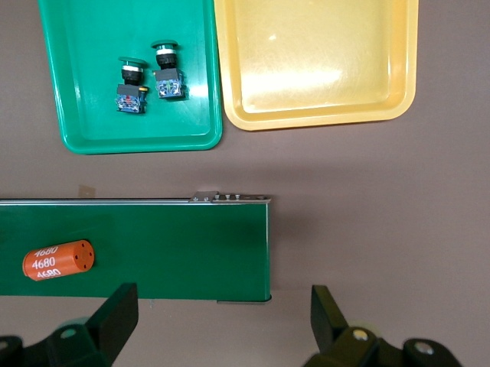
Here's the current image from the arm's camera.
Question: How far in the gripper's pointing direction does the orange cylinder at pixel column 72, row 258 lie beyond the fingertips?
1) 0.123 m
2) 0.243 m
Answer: 2

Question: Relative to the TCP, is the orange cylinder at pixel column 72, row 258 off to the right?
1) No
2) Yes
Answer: 1

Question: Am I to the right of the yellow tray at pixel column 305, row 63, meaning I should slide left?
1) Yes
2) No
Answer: 2

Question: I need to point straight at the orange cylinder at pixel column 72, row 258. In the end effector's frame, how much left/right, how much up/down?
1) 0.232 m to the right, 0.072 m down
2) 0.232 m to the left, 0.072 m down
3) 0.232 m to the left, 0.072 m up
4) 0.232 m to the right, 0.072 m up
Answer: 2

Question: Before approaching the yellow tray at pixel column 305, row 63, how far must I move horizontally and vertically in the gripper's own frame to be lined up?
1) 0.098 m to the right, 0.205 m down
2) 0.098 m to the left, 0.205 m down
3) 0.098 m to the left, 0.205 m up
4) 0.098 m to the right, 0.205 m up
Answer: 4

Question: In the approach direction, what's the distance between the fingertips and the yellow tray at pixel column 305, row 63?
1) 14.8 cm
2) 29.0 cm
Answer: 2

